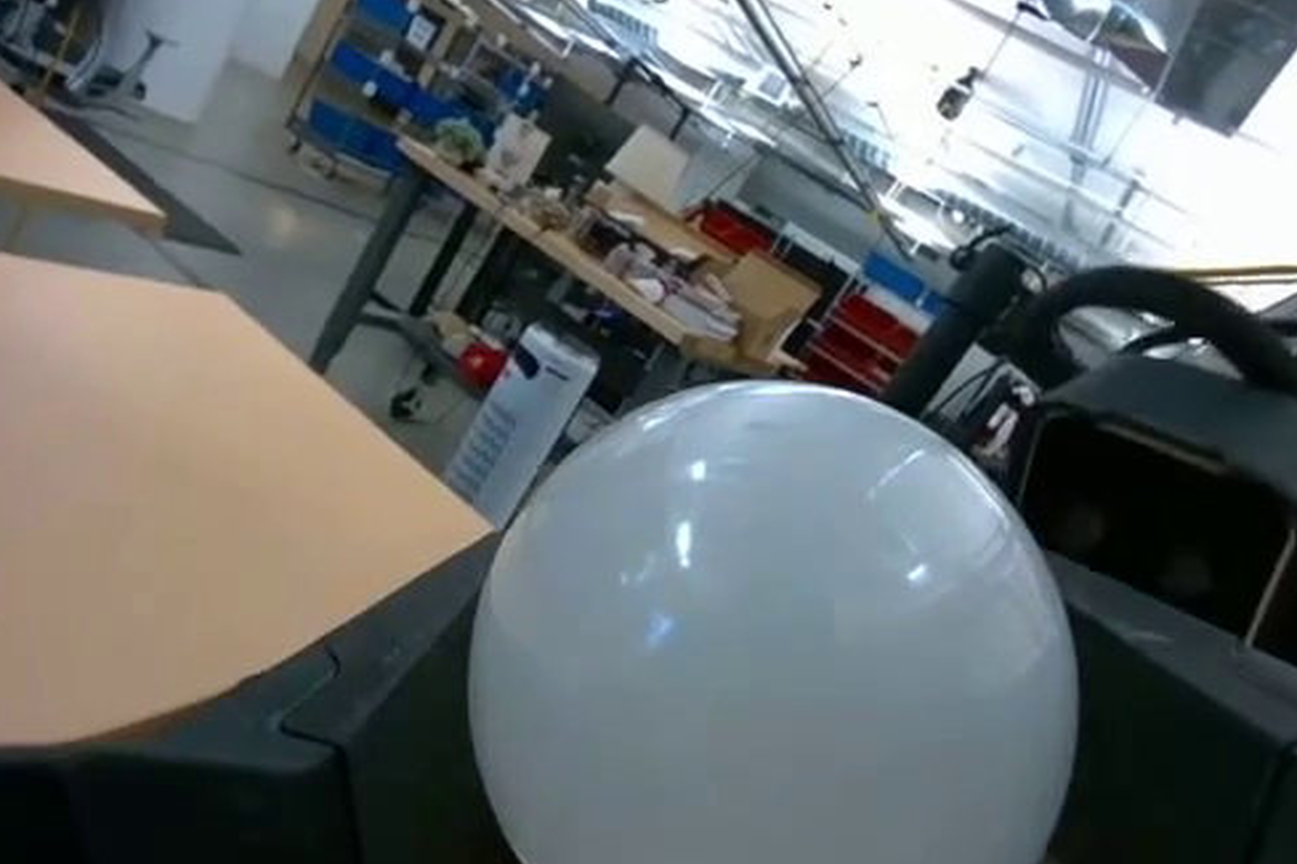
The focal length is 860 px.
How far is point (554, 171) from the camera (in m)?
3.157
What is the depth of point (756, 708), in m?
0.070
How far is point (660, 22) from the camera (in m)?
5.546
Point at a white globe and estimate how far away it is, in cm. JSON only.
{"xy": [774, 681], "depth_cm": 7.0}
